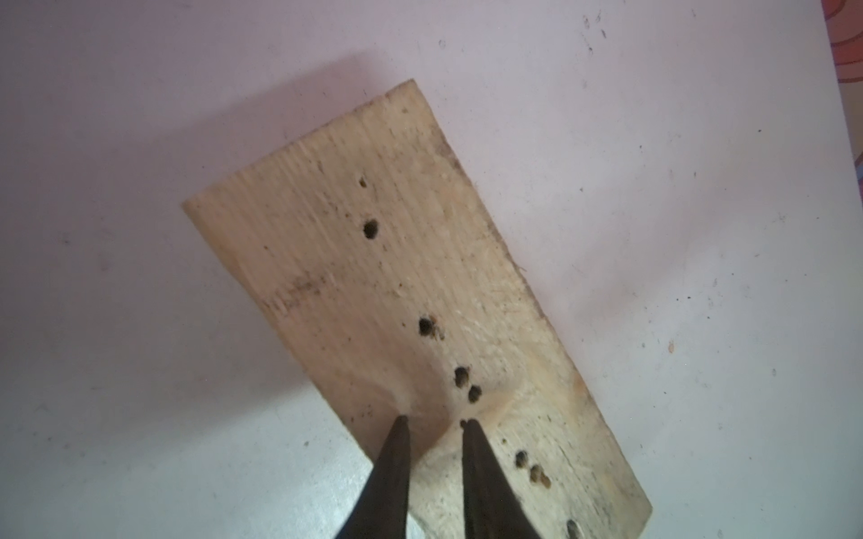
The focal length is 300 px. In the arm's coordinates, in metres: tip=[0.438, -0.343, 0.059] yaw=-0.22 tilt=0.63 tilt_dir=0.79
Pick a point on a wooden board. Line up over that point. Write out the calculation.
Wooden board: at (343, 290)
Going straight down, the gripper lands at: (424, 423)
Offset right in the image ≈ -0.027 m
Offset up in the image ≈ 0.043 m
Image right, in the arm's axes = (cos(yaw), sin(yaw)) = (cos(-0.22), sin(-0.22)) = (0.976, -0.218)
Image up, in the arm's axes = (-sin(yaw), cos(yaw)) = (0.218, 0.976)
Move = offset right × image right + offset up × image up = -0.027 × (0.976, -0.218) + 0.043 × (0.218, 0.976) = (-0.017, 0.048) m
New position = tip + move = (0.438, -0.343) + (-0.017, 0.048) = (0.421, -0.295) m
Length of the move = √((-0.017)² + 0.048²) = 0.051 m
Already lined up (within 0.02 m)? 0.051 ≥ 0.02, so no
